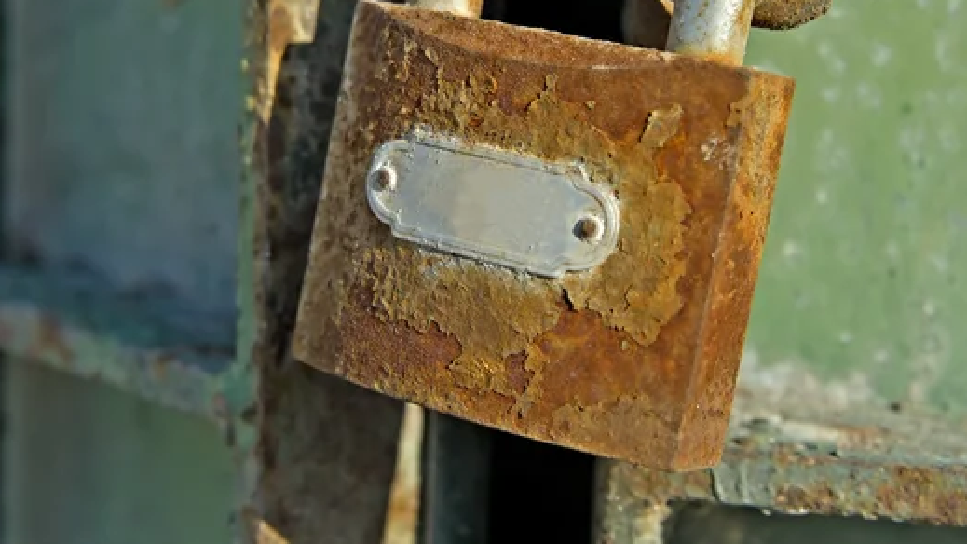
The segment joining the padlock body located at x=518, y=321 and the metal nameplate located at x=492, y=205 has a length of 0.016 metres.
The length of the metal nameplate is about 0.035 metres.
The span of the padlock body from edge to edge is 0.061 metres.
